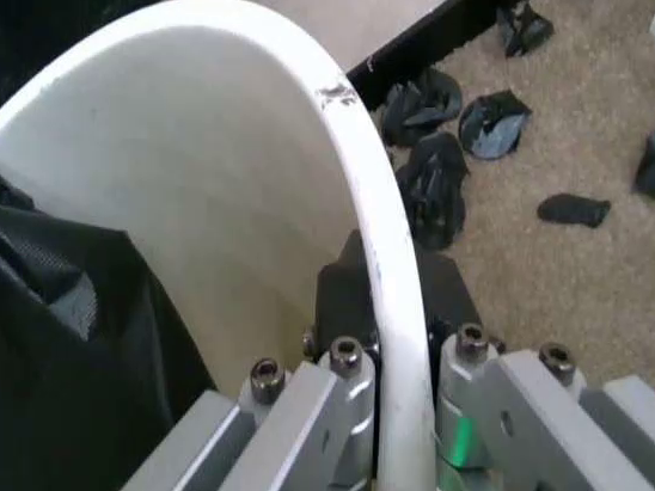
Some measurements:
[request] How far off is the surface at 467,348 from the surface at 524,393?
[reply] 0.020m.
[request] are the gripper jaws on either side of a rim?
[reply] Yes, there's a jaw on each side of the rim.
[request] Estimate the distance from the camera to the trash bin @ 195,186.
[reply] 0.208m.
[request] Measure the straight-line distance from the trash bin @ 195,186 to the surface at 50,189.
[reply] 0.070m.
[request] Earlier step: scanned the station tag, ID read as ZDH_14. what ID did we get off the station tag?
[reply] ZDH_14
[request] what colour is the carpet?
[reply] Beige / light brown
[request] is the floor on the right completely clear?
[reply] No, stuff is lying on it
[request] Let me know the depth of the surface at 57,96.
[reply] 0.179m.
